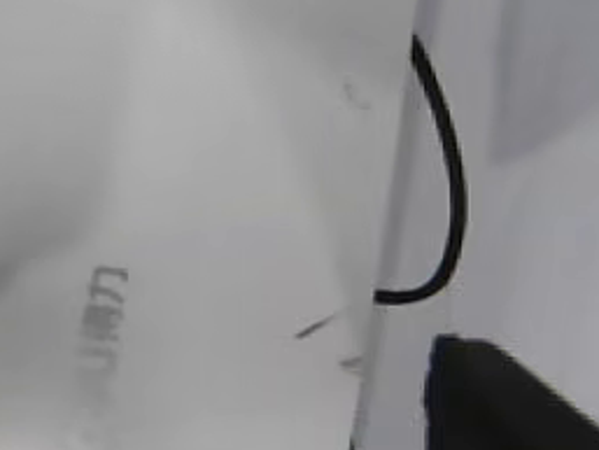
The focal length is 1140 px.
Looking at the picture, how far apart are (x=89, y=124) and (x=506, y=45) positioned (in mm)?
55

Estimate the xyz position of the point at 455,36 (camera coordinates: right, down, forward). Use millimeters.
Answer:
(20, -25, 154)

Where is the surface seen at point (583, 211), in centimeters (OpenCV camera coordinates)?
(3.7, -0.2, 16.0)

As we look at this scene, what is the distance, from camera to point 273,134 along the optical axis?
0.151m

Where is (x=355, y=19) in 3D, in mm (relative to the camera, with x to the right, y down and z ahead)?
(7, -26, 148)

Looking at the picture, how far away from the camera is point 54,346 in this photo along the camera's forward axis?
0.154 m

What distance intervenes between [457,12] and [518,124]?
17 mm

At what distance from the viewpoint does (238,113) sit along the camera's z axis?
15.0 cm

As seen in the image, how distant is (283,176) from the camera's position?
152mm

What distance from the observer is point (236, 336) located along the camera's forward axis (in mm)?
157

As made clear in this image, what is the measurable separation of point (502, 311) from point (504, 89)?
3.0cm

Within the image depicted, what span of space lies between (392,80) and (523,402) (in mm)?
56

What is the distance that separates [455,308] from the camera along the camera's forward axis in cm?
16.2

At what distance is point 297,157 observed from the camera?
0.498 feet

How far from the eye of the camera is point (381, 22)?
0.149 metres

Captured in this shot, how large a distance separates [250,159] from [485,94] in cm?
3.2

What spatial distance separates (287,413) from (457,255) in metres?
0.032

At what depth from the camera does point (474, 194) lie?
0.159 metres
